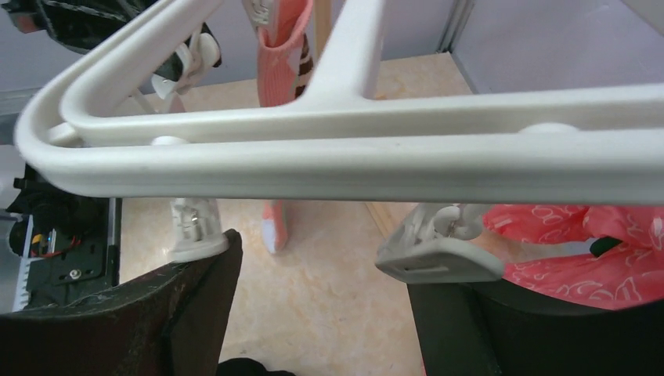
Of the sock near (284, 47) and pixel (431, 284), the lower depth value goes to pixel (431, 284).
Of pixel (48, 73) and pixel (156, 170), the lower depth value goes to pixel (156, 170).
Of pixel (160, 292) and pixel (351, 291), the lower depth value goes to pixel (160, 292).
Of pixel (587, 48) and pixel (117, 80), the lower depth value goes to pixel (117, 80).
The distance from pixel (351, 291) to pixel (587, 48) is 513 mm.
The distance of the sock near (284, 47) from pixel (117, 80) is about 155 mm.
